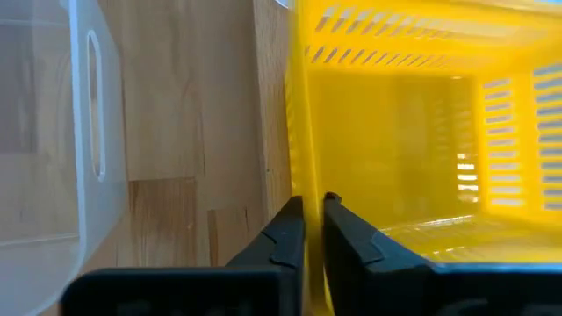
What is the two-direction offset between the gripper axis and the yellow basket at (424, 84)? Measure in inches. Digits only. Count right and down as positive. 3.8, -1.3
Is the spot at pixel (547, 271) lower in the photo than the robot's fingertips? yes
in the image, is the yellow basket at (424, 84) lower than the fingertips no
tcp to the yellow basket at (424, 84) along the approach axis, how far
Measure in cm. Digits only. 13.3
